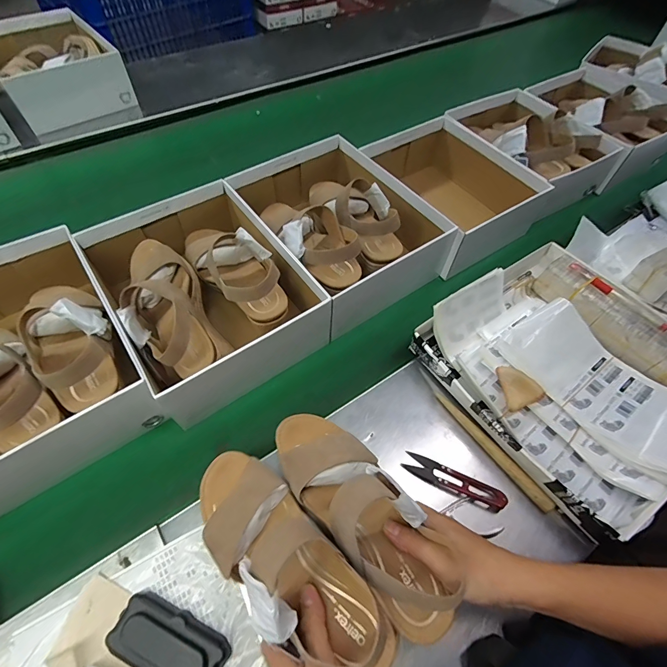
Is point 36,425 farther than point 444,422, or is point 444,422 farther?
point 444,422

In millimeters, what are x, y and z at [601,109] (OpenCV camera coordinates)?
(512, -427, 709)

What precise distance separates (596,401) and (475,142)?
19.97 inches

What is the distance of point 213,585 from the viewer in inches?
15.02

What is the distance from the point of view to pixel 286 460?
1.293ft

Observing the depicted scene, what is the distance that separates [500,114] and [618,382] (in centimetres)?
61.4

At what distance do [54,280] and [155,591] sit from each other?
1.494 feet

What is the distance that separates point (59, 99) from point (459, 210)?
90.1 centimetres

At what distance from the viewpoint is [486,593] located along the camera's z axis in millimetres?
303

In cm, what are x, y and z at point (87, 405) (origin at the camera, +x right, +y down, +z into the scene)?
(-27.4, 8.0, 41.4)

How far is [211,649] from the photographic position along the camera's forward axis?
341 millimetres

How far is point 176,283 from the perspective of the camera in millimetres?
523

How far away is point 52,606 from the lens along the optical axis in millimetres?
367

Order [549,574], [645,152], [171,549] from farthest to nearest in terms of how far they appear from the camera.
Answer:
[645,152] → [171,549] → [549,574]

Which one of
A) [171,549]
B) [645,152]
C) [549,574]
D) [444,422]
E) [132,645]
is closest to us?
[549,574]

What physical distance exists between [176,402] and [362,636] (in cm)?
37.5

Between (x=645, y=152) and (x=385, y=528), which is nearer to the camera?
(x=385, y=528)

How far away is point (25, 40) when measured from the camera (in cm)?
90.3

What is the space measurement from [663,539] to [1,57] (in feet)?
6.21

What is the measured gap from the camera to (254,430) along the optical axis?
1.569ft

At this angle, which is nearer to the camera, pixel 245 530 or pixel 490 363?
pixel 245 530

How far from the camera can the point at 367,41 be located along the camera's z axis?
1.25 meters

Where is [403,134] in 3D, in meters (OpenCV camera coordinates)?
(0.131, -0.370, 0.691)
